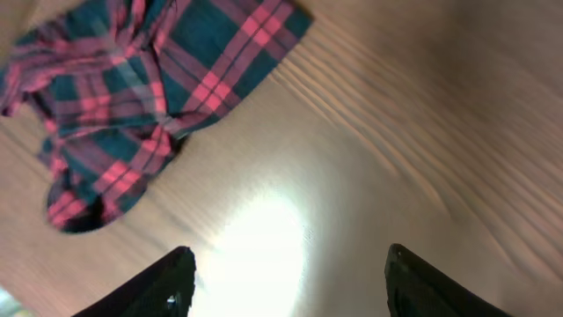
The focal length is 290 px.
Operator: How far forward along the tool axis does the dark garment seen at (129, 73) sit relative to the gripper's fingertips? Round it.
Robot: Looks like 0.24 meters.
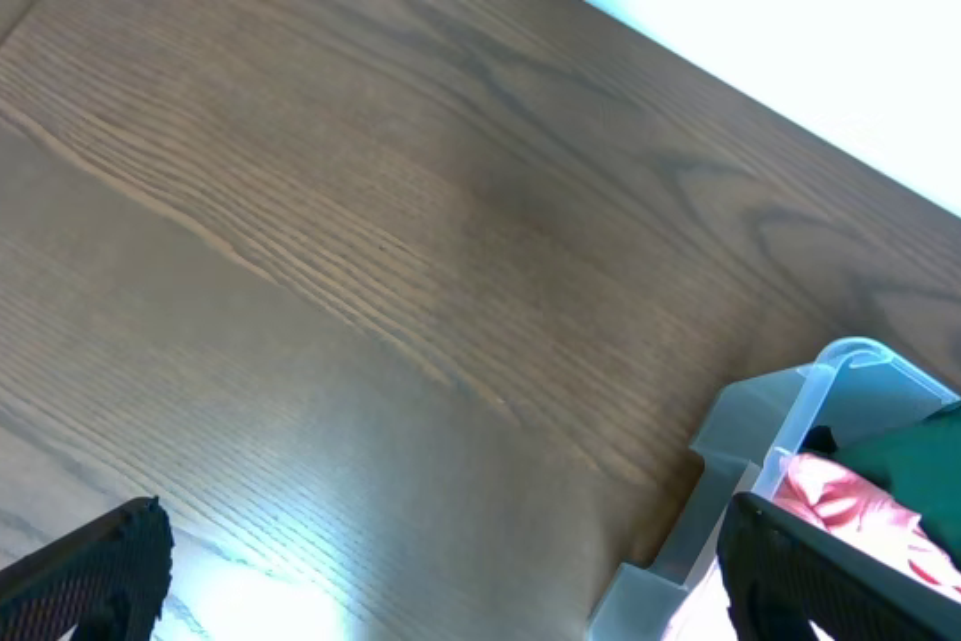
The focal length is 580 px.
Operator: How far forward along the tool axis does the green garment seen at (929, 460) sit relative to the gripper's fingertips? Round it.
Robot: Looks like 0.19 meters.
